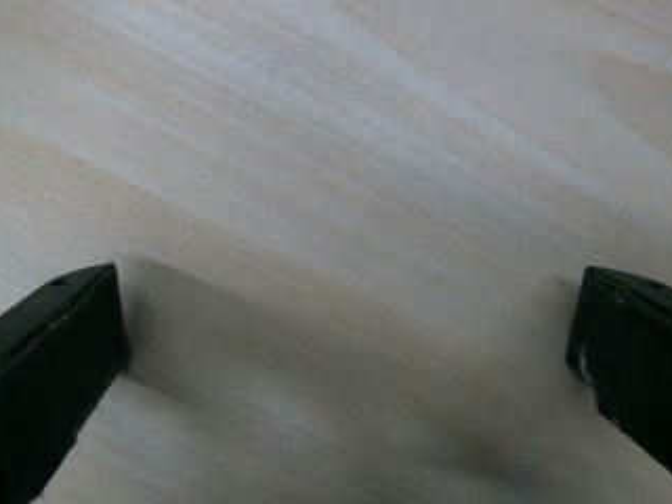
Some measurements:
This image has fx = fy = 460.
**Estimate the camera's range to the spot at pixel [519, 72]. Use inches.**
~3.9in

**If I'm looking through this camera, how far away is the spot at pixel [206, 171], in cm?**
~9.5cm

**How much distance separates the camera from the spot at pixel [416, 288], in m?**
~0.098m

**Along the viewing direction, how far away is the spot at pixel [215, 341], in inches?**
~3.8in

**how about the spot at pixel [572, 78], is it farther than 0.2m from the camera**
no

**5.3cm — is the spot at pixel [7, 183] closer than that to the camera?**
no

